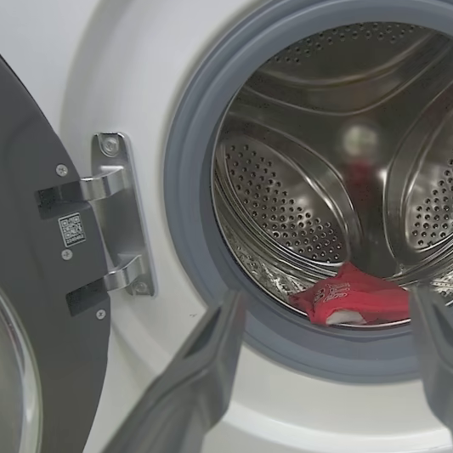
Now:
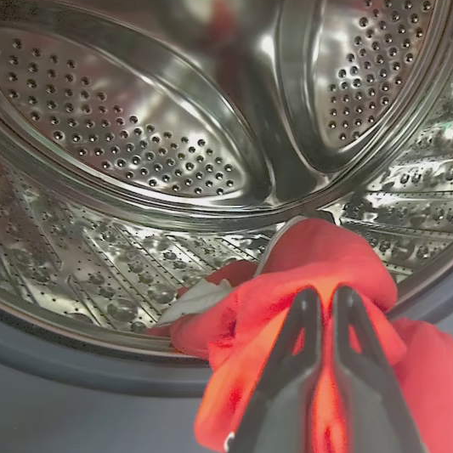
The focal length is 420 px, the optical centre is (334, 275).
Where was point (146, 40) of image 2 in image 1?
[318, 159]
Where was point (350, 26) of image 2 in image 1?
[437, 175]
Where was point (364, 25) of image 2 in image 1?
[447, 175]
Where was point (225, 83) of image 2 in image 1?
[353, 192]
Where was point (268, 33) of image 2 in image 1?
[385, 169]
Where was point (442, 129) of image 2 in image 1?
out of view
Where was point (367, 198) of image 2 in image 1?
[428, 285]
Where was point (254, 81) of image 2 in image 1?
[372, 195]
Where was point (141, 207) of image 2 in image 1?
[277, 256]
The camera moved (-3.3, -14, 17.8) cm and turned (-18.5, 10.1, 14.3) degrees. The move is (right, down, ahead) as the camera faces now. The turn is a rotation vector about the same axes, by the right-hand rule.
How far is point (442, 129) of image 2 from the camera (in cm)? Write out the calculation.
Match in image 1: out of view, so can't triangulate
Depth by eye ≈ 45.0 cm
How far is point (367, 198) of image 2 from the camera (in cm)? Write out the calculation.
Match in image 1: (428, 285)
Lens distortion: small
Without the rotation = (428, 285) rotated by (18.5, -10.1, -14.3) degrees = (338, 133)
Disparity in y = 133 - 198 = -65 px
Pixels from centre = 133 - 275 = -142 px
Depth = (focal length × move down - pixels from centre × move ahead) / disparity = (420 × (-14) - (-142) × 17.8) / (-65) = (-5880 - (-2527.6)) / (-65) = -3352.4 / (-65) = 51.6 cm
